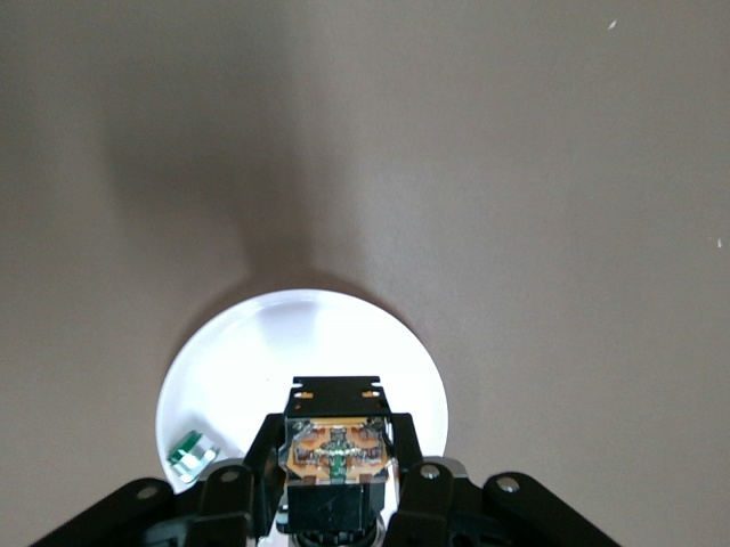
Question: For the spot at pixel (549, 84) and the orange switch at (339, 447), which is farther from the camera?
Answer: The spot at pixel (549, 84) is the more distant one.

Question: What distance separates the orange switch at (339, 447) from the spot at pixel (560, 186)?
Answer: Close to 22.8 centimeters.

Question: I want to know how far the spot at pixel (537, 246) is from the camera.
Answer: Roughly 29.3 centimeters.

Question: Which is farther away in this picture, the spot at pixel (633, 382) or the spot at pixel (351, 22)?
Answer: The spot at pixel (633, 382).

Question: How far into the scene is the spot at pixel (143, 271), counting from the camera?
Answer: Approximately 27.3 centimeters.

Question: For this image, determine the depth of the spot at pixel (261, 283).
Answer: 28.1 centimeters from the camera.

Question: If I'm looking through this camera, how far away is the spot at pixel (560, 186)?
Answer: 28.7 centimeters.

